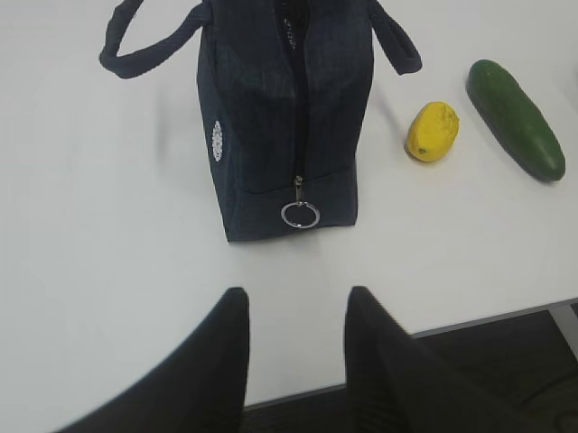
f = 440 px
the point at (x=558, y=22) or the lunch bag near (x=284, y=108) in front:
The lunch bag near (x=284, y=108)
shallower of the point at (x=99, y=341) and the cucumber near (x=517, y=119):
The point at (x=99, y=341)
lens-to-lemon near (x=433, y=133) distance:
0.48 m
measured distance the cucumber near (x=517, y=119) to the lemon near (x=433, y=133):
0.10 m
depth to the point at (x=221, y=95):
0.30 m
